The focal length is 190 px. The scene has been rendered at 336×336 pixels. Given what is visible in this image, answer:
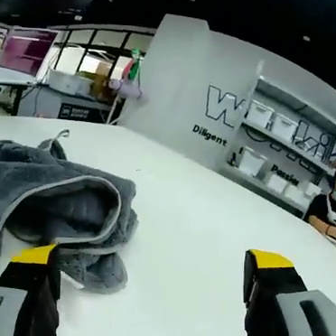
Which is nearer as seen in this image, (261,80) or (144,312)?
(144,312)

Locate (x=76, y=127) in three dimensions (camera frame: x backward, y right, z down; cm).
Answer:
(-72.7, -38.3, -17.4)

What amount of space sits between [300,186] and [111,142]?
2.36 metres

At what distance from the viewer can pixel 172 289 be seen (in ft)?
0.68

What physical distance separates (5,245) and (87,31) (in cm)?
540.6

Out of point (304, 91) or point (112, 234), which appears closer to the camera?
point (112, 234)

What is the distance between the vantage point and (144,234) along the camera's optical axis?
11.56 inches

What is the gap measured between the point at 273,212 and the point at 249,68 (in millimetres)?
2404

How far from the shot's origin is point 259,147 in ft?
8.18

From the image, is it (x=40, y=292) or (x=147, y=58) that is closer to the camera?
(x=40, y=292)

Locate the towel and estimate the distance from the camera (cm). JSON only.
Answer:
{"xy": [42, 201], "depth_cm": 17.1}

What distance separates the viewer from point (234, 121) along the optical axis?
257.4cm

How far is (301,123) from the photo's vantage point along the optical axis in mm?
2243

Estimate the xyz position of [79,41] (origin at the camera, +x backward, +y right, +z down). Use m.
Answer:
(-3.783, -2.209, -3.333)

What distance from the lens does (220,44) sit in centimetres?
241.3

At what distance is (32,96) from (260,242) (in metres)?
2.88

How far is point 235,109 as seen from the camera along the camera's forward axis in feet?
8.35

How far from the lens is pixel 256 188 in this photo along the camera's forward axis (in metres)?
2.49
